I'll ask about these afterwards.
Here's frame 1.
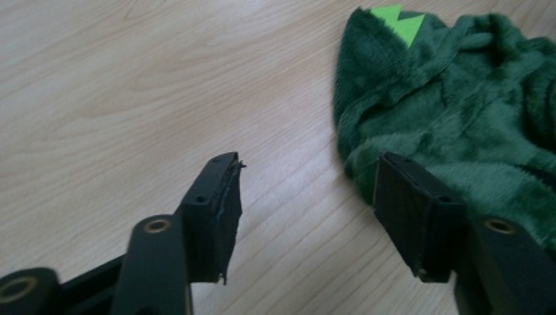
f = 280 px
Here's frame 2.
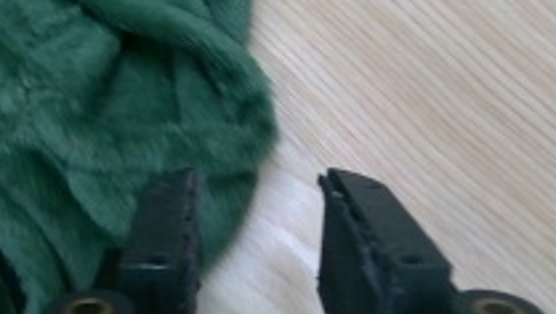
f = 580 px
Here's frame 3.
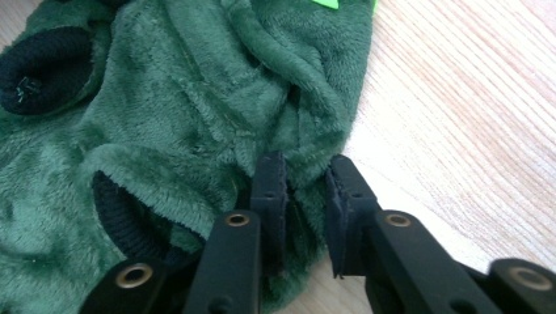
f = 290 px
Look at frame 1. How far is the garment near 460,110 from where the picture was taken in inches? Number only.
6.0

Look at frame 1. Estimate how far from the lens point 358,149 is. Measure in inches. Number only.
5.4

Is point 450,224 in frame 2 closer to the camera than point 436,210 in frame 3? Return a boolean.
false

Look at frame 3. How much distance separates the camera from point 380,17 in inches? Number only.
4.9

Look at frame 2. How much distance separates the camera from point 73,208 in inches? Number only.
4.4

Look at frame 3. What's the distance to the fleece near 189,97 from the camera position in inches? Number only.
3.9

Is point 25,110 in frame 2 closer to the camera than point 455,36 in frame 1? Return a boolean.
true

